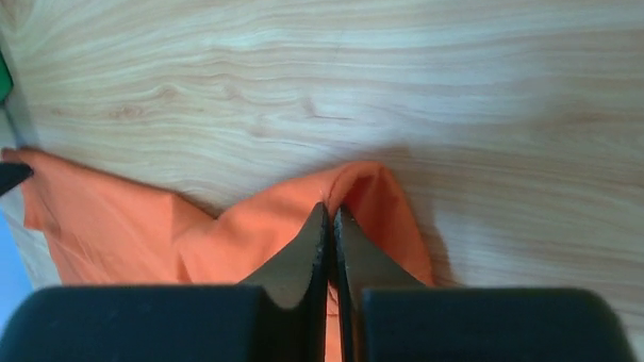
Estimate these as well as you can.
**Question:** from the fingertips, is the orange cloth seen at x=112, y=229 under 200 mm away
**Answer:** No

